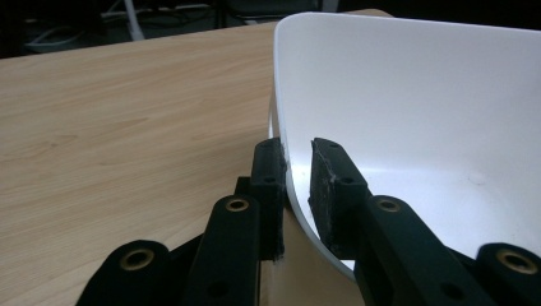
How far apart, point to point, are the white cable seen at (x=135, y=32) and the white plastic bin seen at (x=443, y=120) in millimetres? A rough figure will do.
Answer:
Estimated: 1811 mm.
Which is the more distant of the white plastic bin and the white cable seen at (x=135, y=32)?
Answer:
Looks like the white cable.
